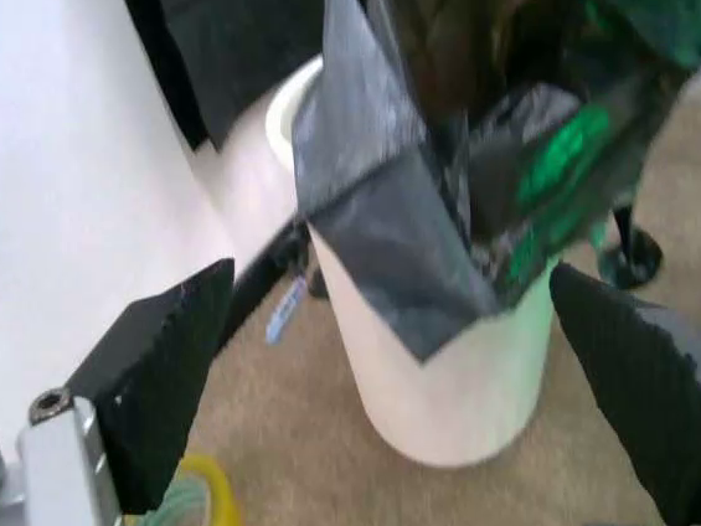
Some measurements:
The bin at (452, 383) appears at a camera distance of 32.9 cm.
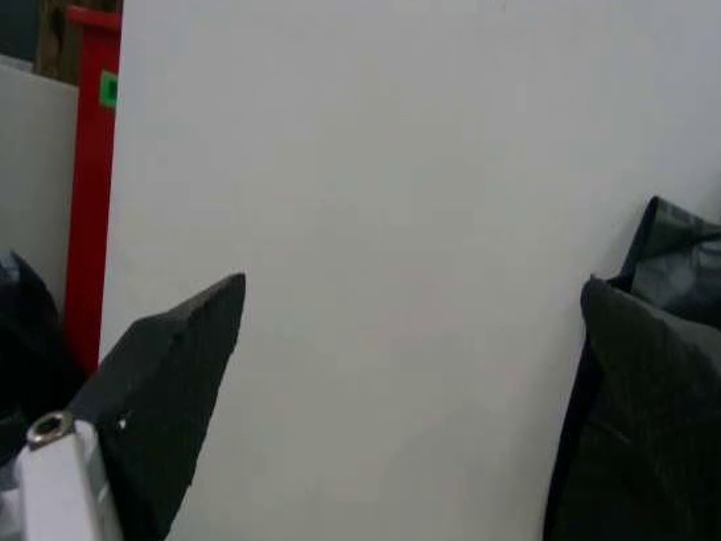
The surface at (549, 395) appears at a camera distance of 51.9 cm.
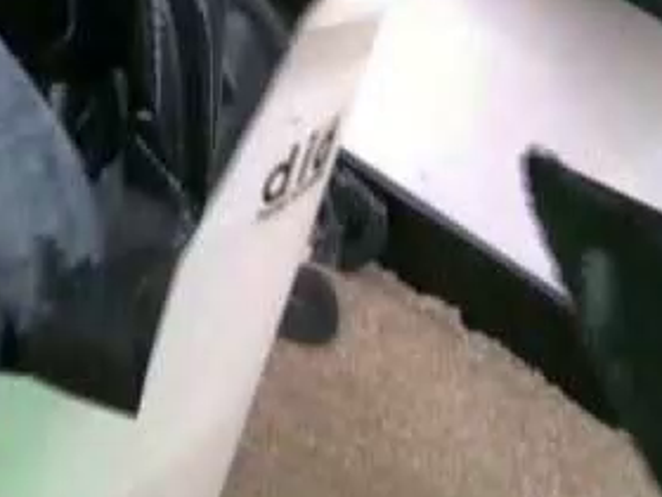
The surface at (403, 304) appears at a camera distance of 59.0 cm.
